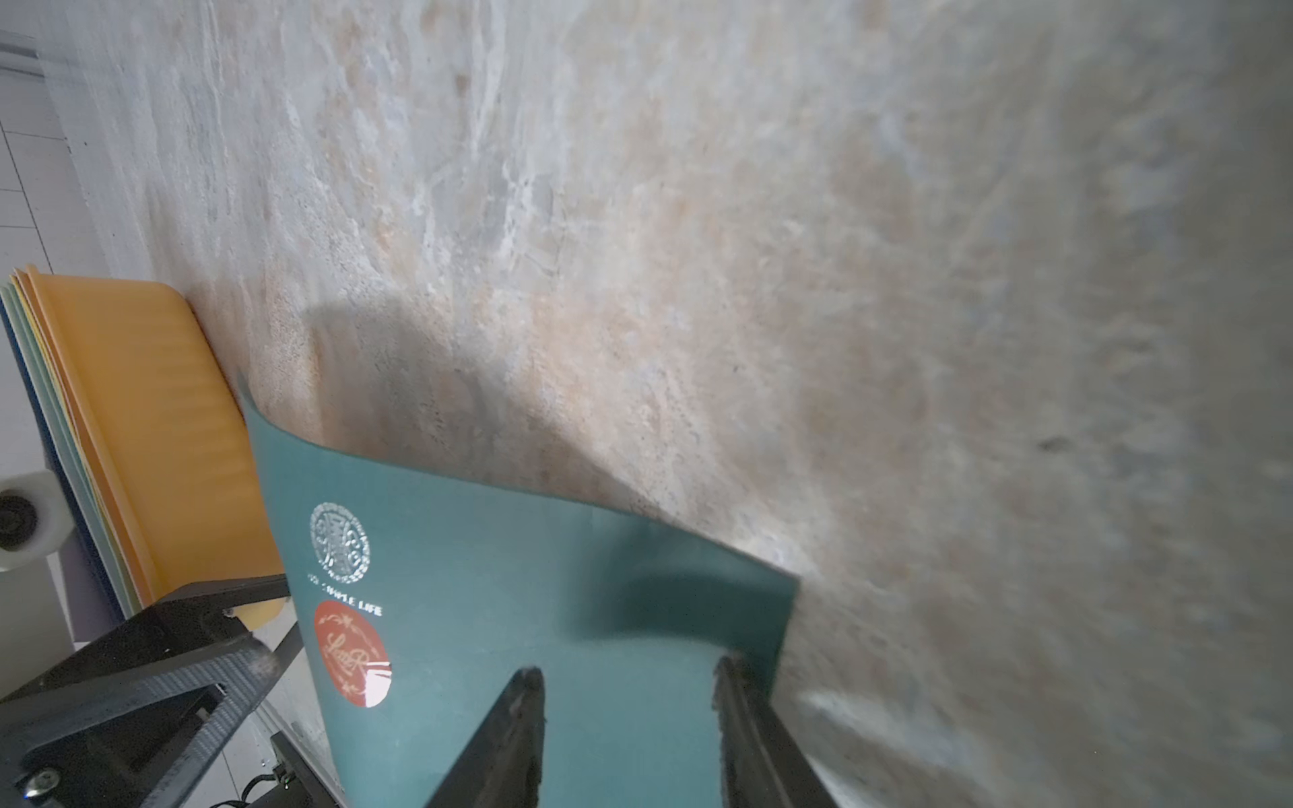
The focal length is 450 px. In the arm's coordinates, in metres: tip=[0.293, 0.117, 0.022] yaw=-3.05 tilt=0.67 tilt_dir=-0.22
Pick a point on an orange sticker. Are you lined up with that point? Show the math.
Orange sticker: pixel (352, 655)
Spot straight below the gripper: (658, 653)
Error right in the image ≈ -0.113 m
Error up in the image ≈ -0.044 m
Image right, in the arm's axes = (cos(yaw), sin(yaw)) = (cos(-3.05), sin(-3.05)) = (-0.996, -0.091)
Image up, in the arm's axes = (-sin(yaw), cos(yaw)) = (0.091, -0.996)
Move = error right × image right + error up × image up = -0.113 × (-0.996, -0.091) + (-0.044) × (0.091, -0.996) = (0.109, 0.054) m
Target = tip + move = (0.293, 0.117) + (0.109, 0.054) = (0.402, 0.171) m
Distance to move = √(0.109² + 0.054²) = 0.122 m
Lined up (within 0.02 m)? 0.122 ≥ 0.02, so no
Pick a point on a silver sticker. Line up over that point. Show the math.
Silver sticker: pixel (339, 544)
Spot straight below the gripper: (658, 653)
Error right in the image ≈ -0.106 m
Error up in the image ≈ 0.001 m
Image right, in the arm's axes = (cos(yaw), sin(yaw)) = (cos(-3.05), sin(-3.05)) = (-0.996, -0.091)
Image up, in the arm's axes = (-sin(yaw), cos(yaw)) = (0.091, -0.996)
Move = error right × image right + error up × image up = -0.106 × (-0.996, -0.091) + 0.001 × (0.091, -0.996) = (0.106, 0.009) m
Target = tip + move = (0.293, 0.117) + (0.106, 0.009) = (0.399, 0.126) m
Distance to move = √(0.106² + 0.009²) = 0.106 m
Already lined up (within 0.02 m)? 0.106 ≥ 0.02, so no
